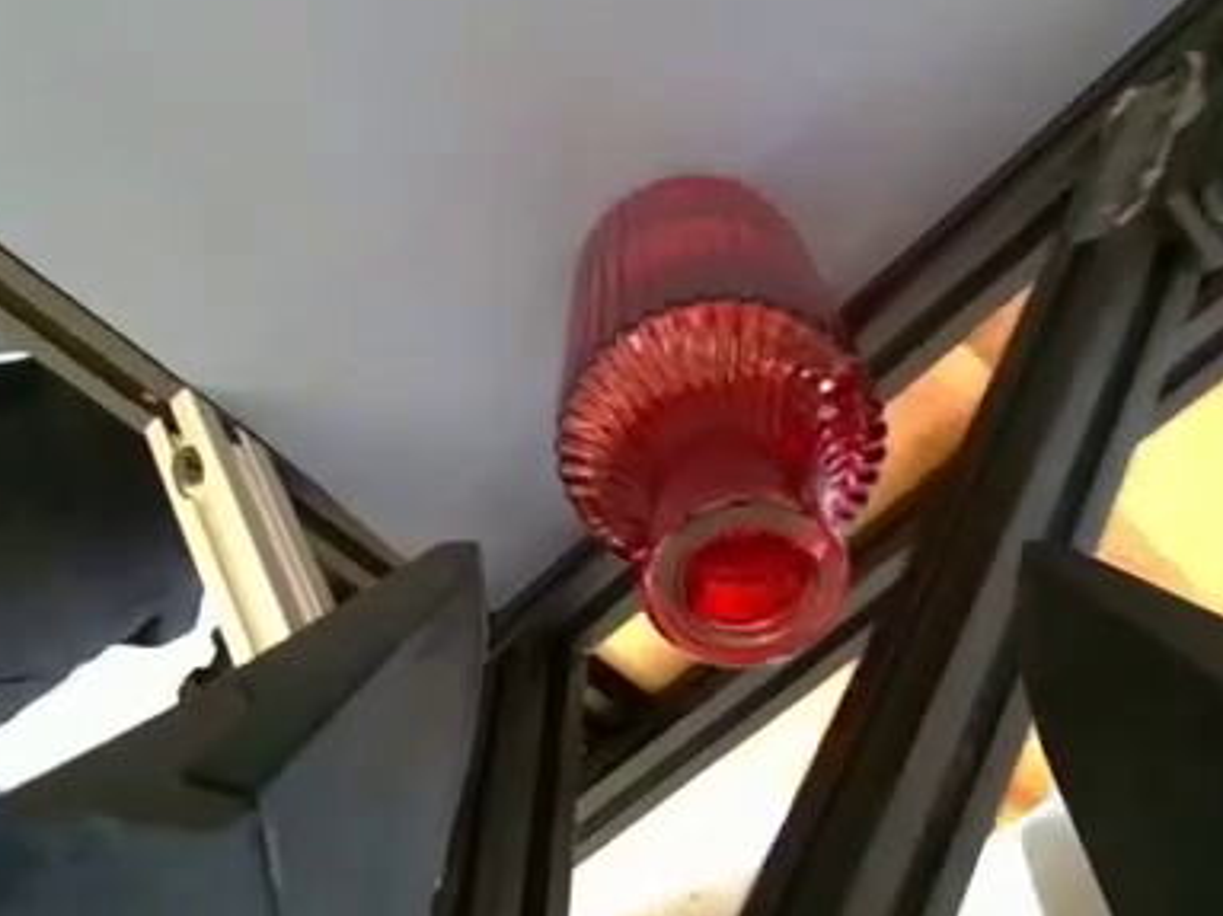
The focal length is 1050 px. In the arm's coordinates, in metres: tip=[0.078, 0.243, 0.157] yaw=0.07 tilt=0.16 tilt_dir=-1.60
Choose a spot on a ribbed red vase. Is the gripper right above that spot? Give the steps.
Ribbed red vase: pixel (713, 438)
Going straight down, the gripper lands at: (730, 280)
Offset right in the picture: about -0.003 m
Offset up in the picture: about -0.018 m
Picture right, in the arm's axes = (cos(yaw), sin(yaw)) = (cos(0.07), sin(0.07)) = (0.998, 0.070)
Picture up, in the arm's axes = (-sin(yaw), cos(yaw)) = (-0.070, 0.998)
Move = offset right * picture right + offset up * picture up = -0.003 * (0.998, 0.070) + (-0.018) * (-0.070, 0.998) = (-0.002, -0.018) m
Goal = tip + move = (0.078, 0.243) + (-0.002, -0.018) = (0.076, 0.225) m
Length of the move = sqrt((-0.002)^2 + (-0.018)^2) = 0.018 m
Lined up (within 0.02 m)? 0.018 < 0.02, so yes
